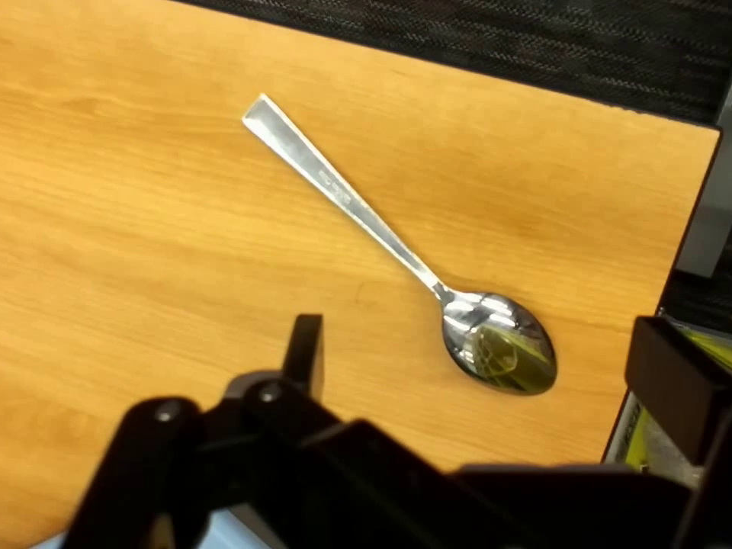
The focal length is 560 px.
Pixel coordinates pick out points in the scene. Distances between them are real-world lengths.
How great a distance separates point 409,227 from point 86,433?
22.5 centimetres

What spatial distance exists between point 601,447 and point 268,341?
179mm

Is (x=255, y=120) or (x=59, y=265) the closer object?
(x=255, y=120)

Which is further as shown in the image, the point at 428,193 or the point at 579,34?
the point at 579,34

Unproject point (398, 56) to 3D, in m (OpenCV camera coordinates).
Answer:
(0.015, -0.103, 0.263)

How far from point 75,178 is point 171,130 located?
62 mm

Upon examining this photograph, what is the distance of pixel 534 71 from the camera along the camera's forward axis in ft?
3.090

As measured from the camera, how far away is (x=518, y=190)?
26.4 cm

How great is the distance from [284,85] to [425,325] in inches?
5.44

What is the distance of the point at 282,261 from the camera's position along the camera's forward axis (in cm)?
28.9

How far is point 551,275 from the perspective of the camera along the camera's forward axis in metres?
0.269

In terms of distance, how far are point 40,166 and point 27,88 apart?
41 mm

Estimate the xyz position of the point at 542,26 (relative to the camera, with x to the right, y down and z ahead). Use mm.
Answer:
(294, -413, 925)

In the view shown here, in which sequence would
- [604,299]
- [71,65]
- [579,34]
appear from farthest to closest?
1. [579,34]
2. [71,65]
3. [604,299]

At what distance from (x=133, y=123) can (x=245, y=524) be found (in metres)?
0.209

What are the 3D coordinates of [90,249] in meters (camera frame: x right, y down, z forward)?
(-0.149, -0.013, 0.306)

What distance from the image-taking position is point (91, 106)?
0.293 m

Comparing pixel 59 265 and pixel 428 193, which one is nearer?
pixel 428 193

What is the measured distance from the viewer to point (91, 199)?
11.85 inches

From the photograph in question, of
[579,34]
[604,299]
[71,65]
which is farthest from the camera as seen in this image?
[579,34]

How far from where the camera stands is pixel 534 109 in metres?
0.257

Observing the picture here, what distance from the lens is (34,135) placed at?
0.303 m

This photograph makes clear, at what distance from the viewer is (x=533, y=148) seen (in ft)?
0.852
